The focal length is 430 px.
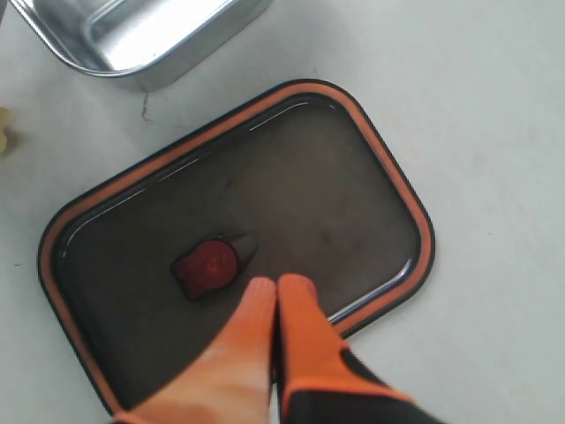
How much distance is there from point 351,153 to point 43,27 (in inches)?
7.33

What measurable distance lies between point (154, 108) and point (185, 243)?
89mm

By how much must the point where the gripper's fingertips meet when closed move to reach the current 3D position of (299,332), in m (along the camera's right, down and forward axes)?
(0.004, -0.004, -0.033)

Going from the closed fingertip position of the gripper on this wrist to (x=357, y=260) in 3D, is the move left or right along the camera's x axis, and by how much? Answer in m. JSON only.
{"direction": "right", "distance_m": 0.048}

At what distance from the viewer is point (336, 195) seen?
276mm

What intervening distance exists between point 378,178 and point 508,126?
92mm

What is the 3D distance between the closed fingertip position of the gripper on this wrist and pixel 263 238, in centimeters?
15.3

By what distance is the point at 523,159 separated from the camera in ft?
0.923

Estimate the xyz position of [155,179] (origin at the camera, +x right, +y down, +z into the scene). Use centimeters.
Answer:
(-7.8, -0.9, 27.3)

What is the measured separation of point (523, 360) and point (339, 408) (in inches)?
10.25

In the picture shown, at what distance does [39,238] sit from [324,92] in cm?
19.9

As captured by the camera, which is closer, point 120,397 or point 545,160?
point 120,397

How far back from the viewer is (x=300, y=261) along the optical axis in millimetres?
272

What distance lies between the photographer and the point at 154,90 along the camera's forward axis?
0.277 m

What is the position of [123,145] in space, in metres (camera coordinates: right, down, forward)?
(-0.101, -0.031, 0.278)

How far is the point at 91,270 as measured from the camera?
26.9 centimetres

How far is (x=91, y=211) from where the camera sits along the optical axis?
0.877ft

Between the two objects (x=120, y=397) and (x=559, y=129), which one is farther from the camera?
(x=559, y=129)

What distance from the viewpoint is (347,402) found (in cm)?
6.4

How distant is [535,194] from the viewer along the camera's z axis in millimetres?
279

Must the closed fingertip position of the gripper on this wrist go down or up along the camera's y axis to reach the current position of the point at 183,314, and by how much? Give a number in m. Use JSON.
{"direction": "down", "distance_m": 0.042}

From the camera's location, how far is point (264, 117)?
277mm

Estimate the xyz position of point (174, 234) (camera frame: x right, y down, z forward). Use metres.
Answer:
(-0.067, 0.026, 0.272)

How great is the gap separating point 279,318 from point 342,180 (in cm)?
18.8
